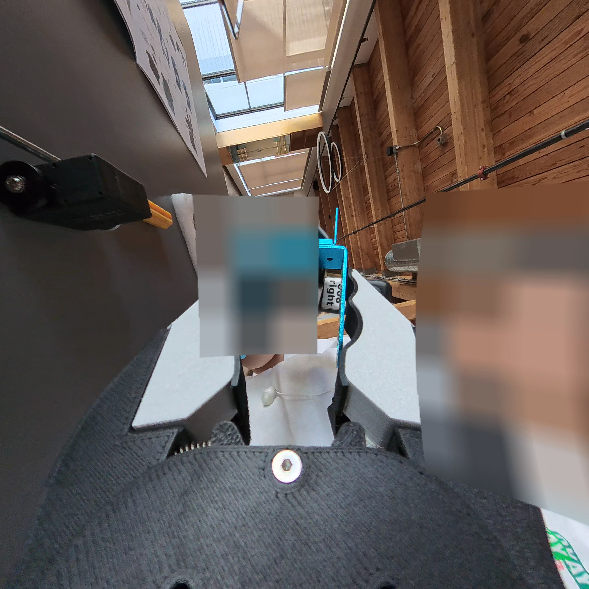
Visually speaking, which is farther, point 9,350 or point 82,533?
point 9,350

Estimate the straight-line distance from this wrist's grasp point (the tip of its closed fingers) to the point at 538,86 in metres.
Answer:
3.14

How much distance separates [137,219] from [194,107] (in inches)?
19.81

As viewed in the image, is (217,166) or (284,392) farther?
(217,166)

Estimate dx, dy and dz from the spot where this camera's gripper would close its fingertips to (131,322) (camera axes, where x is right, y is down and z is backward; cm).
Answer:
(-11.0, 3.3, -1.5)

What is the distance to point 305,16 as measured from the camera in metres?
3.62

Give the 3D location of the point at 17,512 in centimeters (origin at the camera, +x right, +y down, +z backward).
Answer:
(-9.7, 7.6, -8.6)

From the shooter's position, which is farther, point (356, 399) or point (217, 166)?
point (217, 166)

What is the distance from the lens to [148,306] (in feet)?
0.63

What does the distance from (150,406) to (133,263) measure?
15.2 centimetres

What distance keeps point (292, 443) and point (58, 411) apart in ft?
0.60

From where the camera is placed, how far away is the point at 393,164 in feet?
14.18

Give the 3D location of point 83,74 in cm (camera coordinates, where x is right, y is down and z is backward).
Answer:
(-14.6, -15.3, -17.2)

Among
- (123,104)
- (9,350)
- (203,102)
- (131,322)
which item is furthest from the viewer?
(203,102)

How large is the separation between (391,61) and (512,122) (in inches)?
83.20

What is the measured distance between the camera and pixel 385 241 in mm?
4912

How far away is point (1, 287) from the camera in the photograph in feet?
0.31

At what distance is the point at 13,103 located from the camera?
0.382 feet

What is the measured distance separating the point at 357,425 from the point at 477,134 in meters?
3.37

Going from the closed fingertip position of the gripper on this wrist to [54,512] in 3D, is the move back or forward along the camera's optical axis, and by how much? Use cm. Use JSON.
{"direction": "back", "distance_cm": 10.5}

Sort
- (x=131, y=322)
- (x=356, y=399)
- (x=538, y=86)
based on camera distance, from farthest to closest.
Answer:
(x=538, y=86) → (x=131, y=322) → (x=356, y=399)

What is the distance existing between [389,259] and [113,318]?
4.01 m

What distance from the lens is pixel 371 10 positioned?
10.023 ft

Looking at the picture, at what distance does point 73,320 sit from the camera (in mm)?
124

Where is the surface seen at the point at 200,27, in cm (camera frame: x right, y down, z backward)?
(-137.5, -390.0, -361.3)

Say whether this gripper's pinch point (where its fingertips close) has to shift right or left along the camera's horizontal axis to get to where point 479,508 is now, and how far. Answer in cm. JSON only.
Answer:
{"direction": "right", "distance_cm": 3.6}

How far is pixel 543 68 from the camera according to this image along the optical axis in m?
1.93
